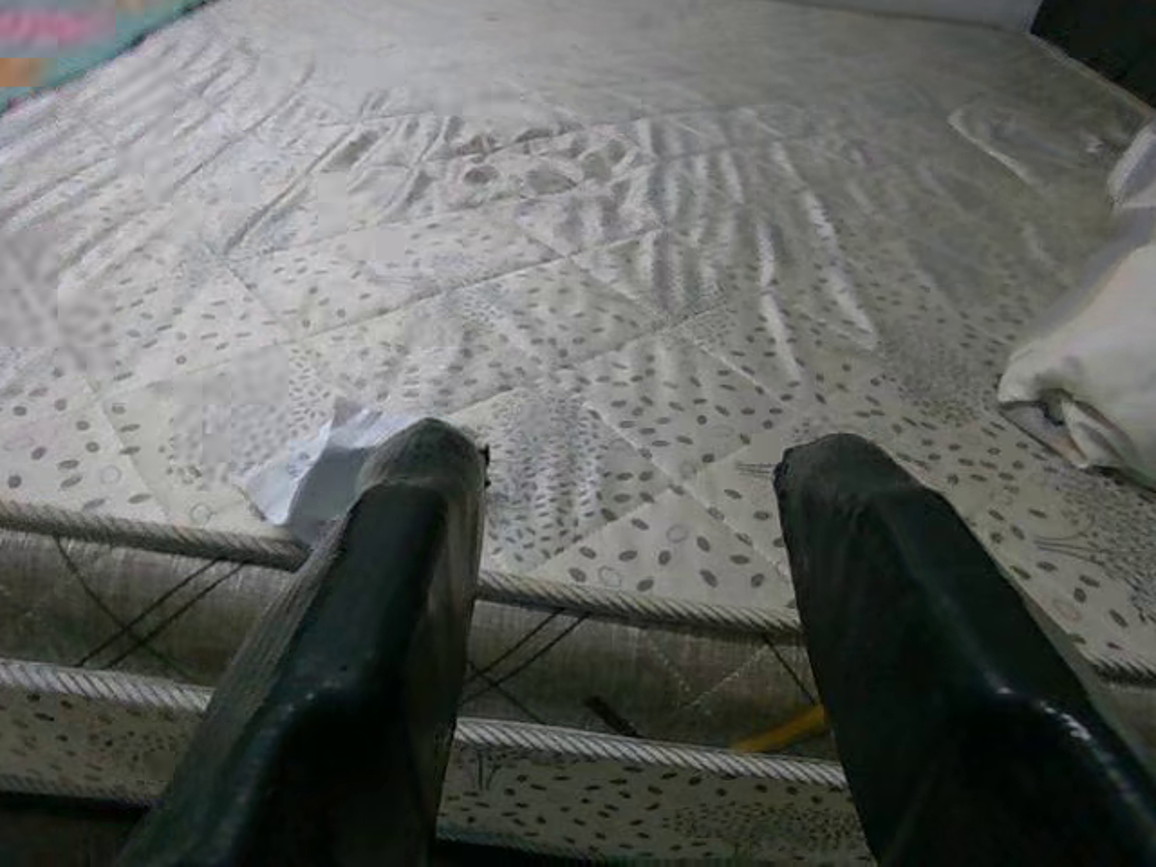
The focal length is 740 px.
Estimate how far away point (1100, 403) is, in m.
0.385
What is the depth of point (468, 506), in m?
0.088
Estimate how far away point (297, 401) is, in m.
0.373
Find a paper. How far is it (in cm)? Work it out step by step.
Pixel: (322, 468)
Endpoints: (271, 523), (364, 407)
Size in pixels = √((364 - 271)² + (523 - 407)²) = 149 px
Real size ≈ 5.8 cm
Depth = focal length × real size / size in pixels = 740 × 5.8 / 149 = 28.8 cm
